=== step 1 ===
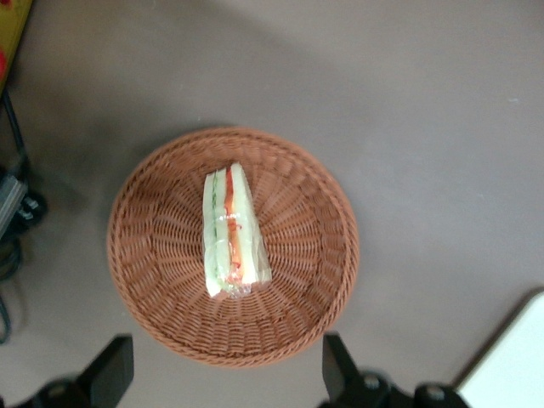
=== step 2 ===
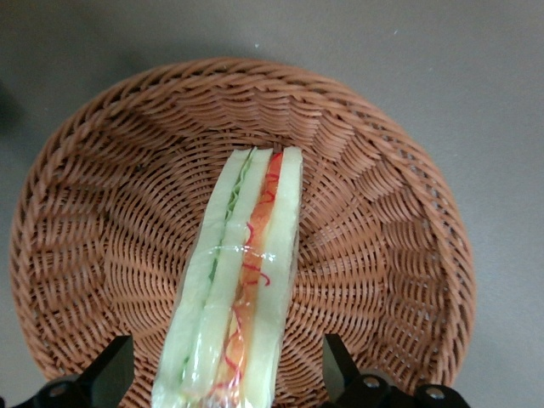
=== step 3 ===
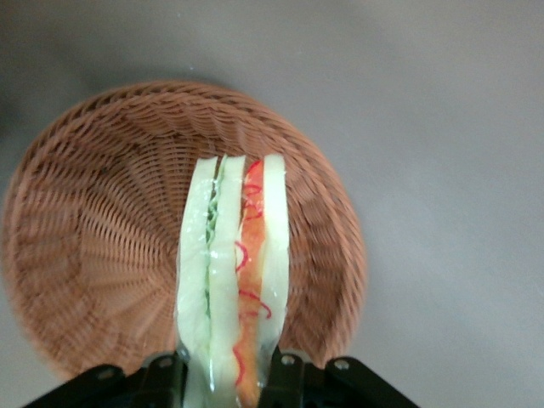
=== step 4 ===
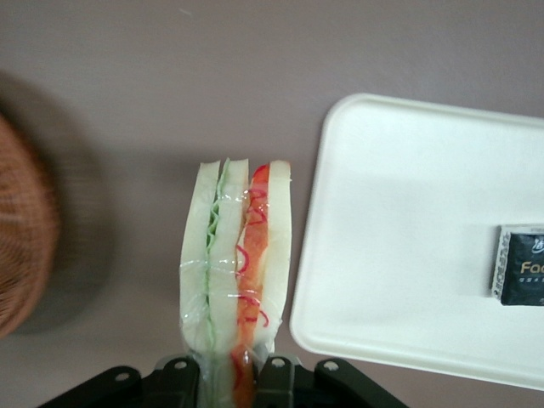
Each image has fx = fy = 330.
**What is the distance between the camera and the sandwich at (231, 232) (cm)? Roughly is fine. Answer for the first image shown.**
33 centimeters

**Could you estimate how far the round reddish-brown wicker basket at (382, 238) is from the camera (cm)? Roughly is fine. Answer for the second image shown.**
22 centimeters

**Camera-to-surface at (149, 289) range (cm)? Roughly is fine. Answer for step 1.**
41 centimeters

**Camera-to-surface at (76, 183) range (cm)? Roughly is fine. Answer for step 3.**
28 centimeters

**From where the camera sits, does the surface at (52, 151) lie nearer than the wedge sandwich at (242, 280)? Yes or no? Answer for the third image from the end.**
No

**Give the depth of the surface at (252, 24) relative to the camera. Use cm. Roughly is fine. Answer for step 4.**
30 centimeters

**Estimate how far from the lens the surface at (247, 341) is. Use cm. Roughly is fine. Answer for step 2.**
14 centimeters

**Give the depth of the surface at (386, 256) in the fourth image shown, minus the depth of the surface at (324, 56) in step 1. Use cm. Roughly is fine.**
-6 centimeters

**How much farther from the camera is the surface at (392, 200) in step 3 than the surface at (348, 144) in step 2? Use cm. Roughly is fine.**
9 centimeters

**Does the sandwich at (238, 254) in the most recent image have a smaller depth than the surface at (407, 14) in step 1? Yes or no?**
Yes

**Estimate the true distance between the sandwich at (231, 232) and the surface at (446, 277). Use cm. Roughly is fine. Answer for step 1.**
31 centimeters

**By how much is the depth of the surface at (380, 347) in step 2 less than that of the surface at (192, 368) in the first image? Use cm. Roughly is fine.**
23 centimeters

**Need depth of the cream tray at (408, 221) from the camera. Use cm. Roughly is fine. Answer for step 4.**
32 centimeters

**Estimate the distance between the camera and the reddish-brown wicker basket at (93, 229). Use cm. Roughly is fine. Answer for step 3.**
29 centimeters

